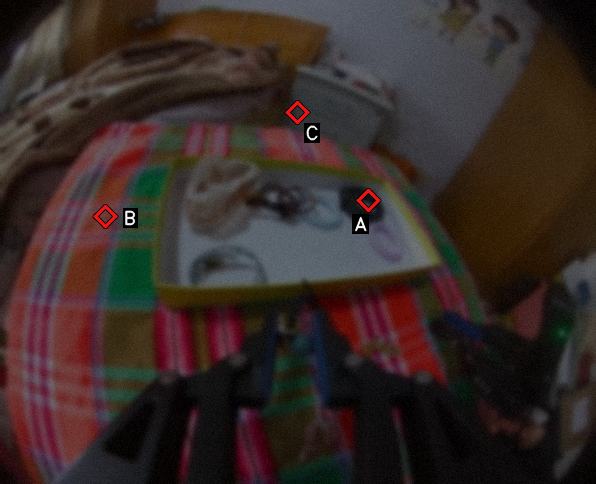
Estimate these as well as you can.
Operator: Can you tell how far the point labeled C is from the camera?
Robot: 80.2 centimeters
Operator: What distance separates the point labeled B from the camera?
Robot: 16.6 centimeters
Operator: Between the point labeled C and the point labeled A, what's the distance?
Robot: 71.8 centimeters
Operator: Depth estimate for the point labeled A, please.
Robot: 30.3 centimeters
